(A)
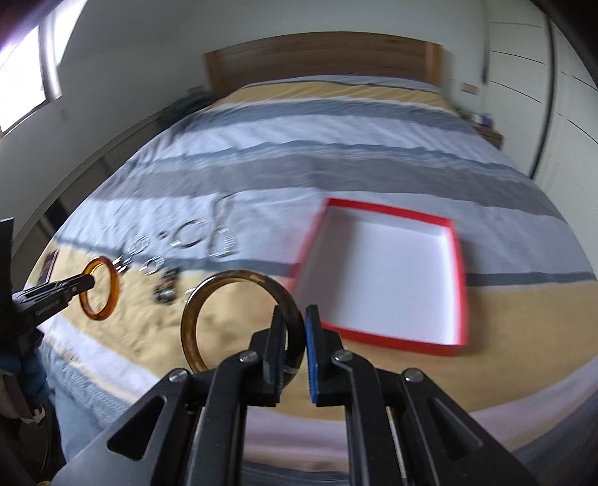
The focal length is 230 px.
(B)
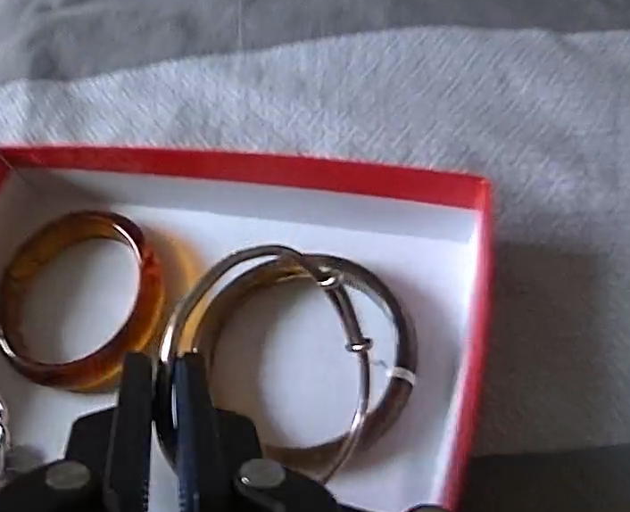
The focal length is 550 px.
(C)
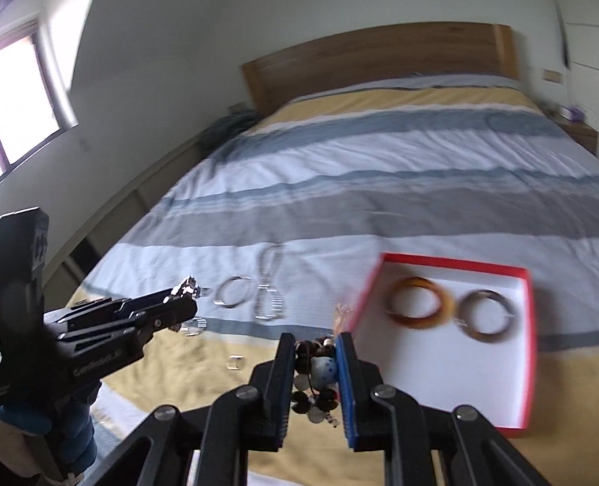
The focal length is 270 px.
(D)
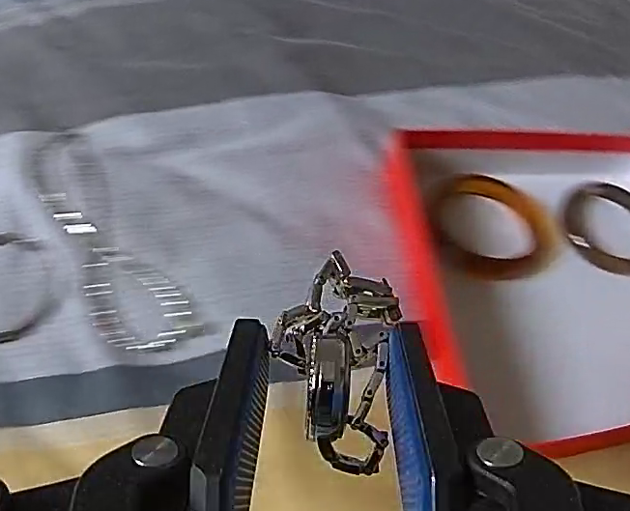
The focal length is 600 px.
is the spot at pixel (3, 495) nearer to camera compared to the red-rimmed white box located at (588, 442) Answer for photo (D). yep
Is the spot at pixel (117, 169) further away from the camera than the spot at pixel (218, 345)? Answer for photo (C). yep
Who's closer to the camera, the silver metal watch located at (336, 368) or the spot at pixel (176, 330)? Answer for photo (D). the silver metal watch located at (336, 368)
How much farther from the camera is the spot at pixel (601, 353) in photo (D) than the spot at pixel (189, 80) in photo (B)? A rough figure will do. 6 cm
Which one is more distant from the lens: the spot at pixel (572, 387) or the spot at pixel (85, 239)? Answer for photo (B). the spot at pixel (85, 239)
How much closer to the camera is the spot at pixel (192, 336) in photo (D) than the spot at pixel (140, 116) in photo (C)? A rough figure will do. 113 cm
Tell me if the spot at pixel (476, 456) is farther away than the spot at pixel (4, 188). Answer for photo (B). nope
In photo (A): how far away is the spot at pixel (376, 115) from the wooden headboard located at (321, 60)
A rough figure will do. 95 cm
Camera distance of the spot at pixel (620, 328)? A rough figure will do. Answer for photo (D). 32 cm
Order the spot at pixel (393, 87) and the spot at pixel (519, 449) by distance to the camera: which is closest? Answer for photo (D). the spot at pixel (519, 449)
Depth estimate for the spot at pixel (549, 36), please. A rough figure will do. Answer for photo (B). 23 cm
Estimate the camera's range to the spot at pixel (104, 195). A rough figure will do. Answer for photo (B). 22 cm
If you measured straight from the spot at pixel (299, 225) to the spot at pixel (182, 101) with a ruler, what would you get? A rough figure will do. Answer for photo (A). 193 cm
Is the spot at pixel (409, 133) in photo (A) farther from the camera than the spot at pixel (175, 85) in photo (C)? nope
